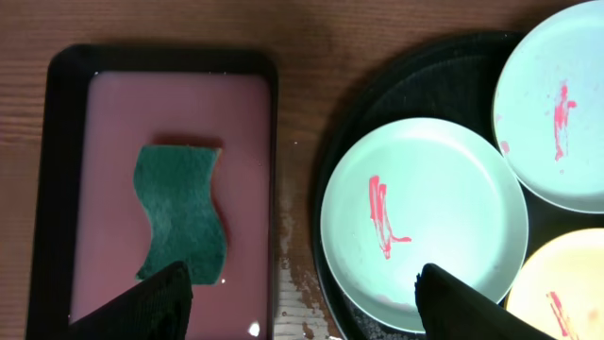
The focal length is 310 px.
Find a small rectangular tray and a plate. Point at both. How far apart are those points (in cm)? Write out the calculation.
Small rectangular tray: pixel (89, 65), depth ≈ 26.4 cm
Plate: pixel (451, 220), depth ≈ 28.3 cm
Gap in the image plane ≈ 35.2 cm
Depth gap = 28.3 - 26.4 = 1.9 cm
Total distance = sqrt(gap in the image plane^2 + depth gap^2) = sqrt(35.2^2 + 1.9^2) = 35.3 cm
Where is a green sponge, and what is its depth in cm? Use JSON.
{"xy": [175, 168], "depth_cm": 25.3}
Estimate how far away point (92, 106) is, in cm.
27.9
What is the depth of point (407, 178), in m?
0.284
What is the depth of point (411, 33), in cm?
30.3
